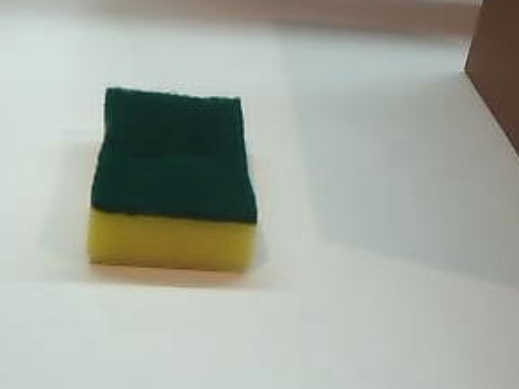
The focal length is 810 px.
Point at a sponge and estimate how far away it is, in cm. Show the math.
Pixel: (173, 195)
Edges: (95, 174), (253, 187)
Span in the image = √((253 − 95)² + (187 − 174)²) = 159 px
True span ≈ 6.8 cm
Distance from the camera = focal length × true span / span in the image = 810 × 6.8 / 159 = 34.6 cm
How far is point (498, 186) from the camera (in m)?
0.421
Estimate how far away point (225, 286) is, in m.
0.335
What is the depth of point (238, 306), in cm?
32.7
